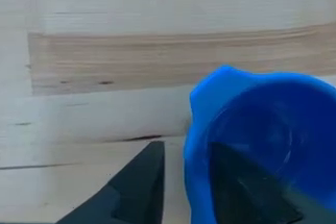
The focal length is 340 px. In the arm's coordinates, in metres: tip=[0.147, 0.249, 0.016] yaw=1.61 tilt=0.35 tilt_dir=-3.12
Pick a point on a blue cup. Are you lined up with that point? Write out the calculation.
Blue cup: at (282, 153)
Going straight down, the gripper lands at: (190, 157)
Gap right in the image ≈ 0.036 m
Gap up in the image ≈ -0.001 m
Image right, in the arm's axes = (cos(yaw), sin(yaw)) = (cos(1.61), sin(1.61)) = (-0.039, 0.999)
Image up, in the arm's axes = (-sin(yaw), cos(yaw)) = (-0.999, -0.039)
Move = gap right × image right + gap up × image up = 0.036 × (-0.039, 0.999) + (-0.001) × (-0.999, -0.039) = (0.000, 0.036) m
Goal = tip + move = (0.147, 0.249) + (0.000, 0.036) = (0.147, 0.285) m
Distance to move = √(0.000² + 0.036²) = 0.036 m
Lined up (within 0.02 m)? 0.036 ≥ 0.02, so no
